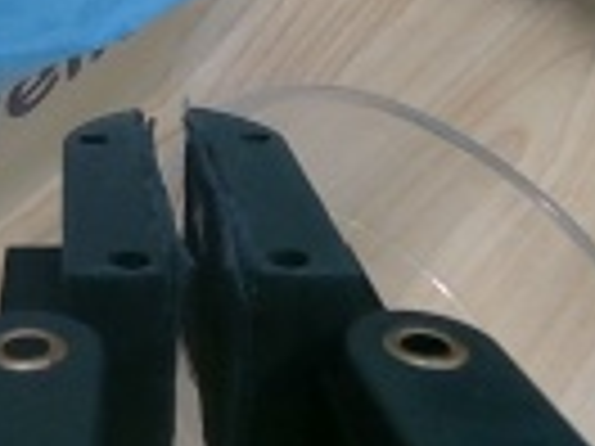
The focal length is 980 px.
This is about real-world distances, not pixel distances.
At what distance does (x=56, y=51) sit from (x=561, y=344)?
158mm

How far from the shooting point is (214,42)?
27.7 centimetres

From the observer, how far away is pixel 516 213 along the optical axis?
10.64 inches

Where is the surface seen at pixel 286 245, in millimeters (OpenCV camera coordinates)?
(-1, 2, 85)

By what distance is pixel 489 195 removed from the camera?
0.892ft

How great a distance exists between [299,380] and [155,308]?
0.043 ft

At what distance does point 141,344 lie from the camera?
8.0 centimetres

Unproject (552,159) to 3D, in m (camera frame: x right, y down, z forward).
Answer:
(0.066, -0.018, 0.285)

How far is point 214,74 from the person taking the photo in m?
0.27

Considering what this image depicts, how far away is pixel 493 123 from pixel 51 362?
232mm

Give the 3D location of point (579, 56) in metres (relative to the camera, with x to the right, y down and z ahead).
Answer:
(0.081, -0.050, 0.312)

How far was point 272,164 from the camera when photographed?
0.330 feet

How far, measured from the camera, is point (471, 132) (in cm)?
28.2

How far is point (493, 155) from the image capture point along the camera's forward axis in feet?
0.92

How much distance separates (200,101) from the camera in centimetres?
26.3
